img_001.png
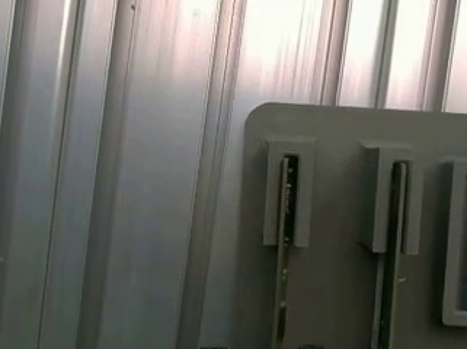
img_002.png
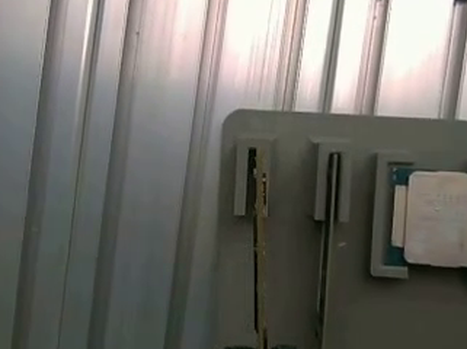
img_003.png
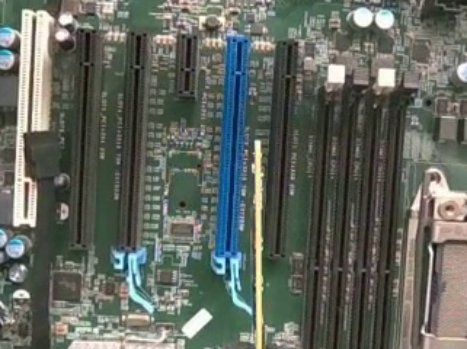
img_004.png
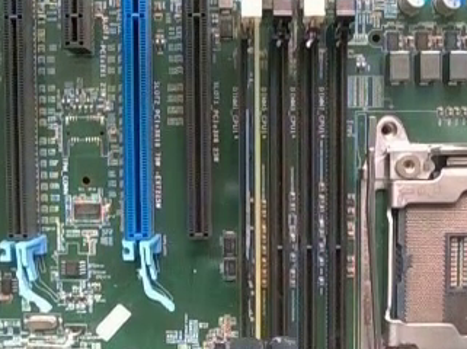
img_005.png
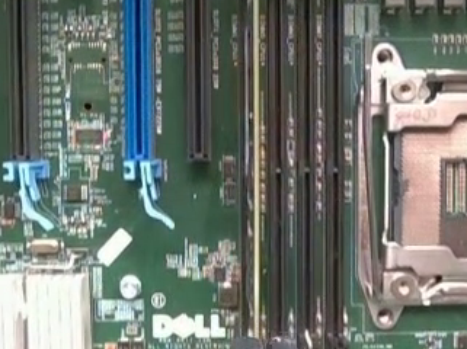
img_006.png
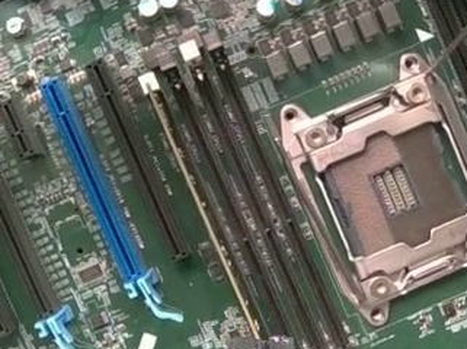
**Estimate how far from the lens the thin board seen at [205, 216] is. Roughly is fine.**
The distance from the camera to the thin board seen at [205, 216] comes out to 241 mm.

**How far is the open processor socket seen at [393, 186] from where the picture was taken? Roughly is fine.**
The distance from the camera to the open processor socket seen at [393, 186] comes out to 246 mm.

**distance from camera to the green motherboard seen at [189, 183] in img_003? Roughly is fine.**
The range from the camera to the green motherboard seen at [189, 183] in img_003 is 243 mm.

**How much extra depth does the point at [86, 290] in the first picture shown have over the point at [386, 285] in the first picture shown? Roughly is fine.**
The difference in camera distance, the point at [86, 290] in the first picture shown minus the point at [386, 285] in the first picture shown, is 31 mm.

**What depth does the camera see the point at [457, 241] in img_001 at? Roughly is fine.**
Looking through the camera, the point at [457, 241] in img_001 is about 199 mm away.

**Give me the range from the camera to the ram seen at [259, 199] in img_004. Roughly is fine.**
By my estimate, the ram seen at [259, 199] in img_004 is 200 mm from the camera.

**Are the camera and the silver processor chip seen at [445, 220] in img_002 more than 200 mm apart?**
Yes

